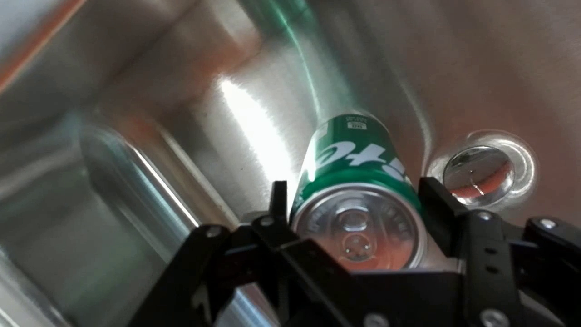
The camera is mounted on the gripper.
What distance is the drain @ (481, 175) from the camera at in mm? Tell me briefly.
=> Somewhere near 220 millimeters.
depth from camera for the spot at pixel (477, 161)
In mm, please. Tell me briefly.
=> Maybe 217 millimeters.
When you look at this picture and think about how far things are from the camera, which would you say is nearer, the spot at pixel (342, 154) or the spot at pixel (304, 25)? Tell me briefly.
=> The spot at pixel (342, 154) is the nearer one.
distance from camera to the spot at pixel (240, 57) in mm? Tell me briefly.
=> I'd estimate 207 millimeters.
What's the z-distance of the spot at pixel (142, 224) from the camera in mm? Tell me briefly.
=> Close to 220 millimeters.
